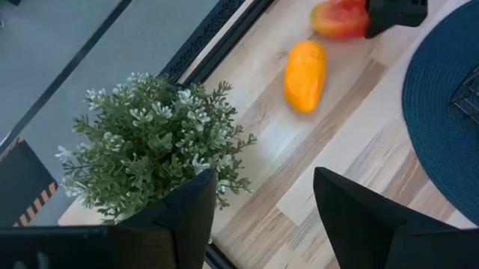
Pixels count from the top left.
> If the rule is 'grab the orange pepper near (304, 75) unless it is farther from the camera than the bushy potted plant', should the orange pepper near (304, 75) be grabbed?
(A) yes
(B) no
(B)
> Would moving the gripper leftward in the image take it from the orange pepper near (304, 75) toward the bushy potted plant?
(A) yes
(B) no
(A)
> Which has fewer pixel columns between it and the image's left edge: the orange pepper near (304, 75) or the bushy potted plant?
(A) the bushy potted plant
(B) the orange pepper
(A)
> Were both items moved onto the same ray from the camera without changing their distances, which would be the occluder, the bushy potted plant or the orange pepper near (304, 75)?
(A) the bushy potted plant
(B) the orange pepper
(A)
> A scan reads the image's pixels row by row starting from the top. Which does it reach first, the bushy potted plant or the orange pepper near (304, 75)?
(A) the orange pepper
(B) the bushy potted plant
(A)
